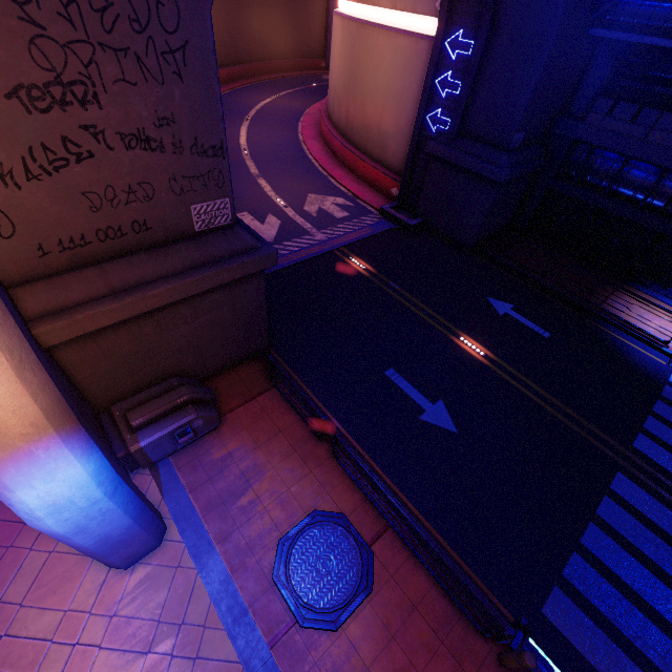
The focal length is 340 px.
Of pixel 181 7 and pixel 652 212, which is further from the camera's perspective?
pixel 652 212

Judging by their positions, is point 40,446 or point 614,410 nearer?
point 40,446

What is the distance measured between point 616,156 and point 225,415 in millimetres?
20025

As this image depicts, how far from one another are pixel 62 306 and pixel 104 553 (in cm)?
466

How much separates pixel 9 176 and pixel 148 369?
189 inches

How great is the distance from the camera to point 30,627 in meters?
6.26

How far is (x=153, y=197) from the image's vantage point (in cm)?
673

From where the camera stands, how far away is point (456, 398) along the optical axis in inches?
437

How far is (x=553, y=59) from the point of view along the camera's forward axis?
1300 cm

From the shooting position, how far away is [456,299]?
14.8 metres

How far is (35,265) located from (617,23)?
2219 cm

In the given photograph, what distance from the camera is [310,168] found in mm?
23641

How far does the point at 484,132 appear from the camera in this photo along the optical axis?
1530 centimetres

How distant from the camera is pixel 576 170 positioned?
1659cm

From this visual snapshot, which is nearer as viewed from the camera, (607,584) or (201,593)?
(201,593)

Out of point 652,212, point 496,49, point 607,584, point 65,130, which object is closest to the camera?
point 65,130

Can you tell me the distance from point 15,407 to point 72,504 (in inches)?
67.5

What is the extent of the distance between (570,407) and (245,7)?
51343mm

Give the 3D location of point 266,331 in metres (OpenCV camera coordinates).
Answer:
(-2.26, -0.15, 10.87)

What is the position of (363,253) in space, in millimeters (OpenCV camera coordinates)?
(1381, -4090, 16672)

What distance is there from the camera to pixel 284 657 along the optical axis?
6.32 meters

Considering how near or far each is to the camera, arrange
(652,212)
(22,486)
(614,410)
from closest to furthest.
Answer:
(22,486) < (614,410) < (652,212)

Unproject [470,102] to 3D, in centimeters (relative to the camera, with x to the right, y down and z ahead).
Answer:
(611, -1057, 1520)
